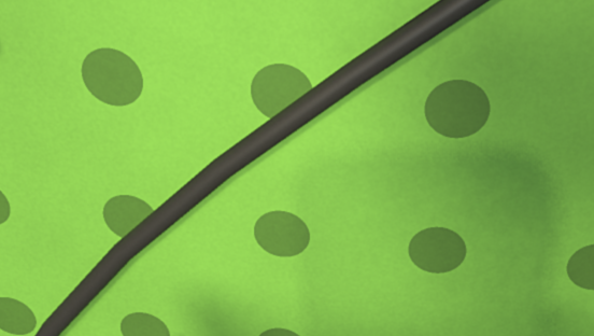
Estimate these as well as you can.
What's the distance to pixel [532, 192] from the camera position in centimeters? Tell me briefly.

Somewhere near 11.5 cm.

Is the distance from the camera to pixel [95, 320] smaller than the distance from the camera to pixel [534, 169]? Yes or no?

no

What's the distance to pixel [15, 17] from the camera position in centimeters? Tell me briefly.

The depth is 11.5 cm.

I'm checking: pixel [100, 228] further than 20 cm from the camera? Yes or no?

no

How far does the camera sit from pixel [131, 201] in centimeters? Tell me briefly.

Roughly 13.0 cm.

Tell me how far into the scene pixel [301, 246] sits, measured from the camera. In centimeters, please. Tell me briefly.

Approximately 12.9 cm.

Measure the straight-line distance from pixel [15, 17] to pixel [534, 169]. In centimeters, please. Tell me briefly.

The distance is about 8.4 cm.

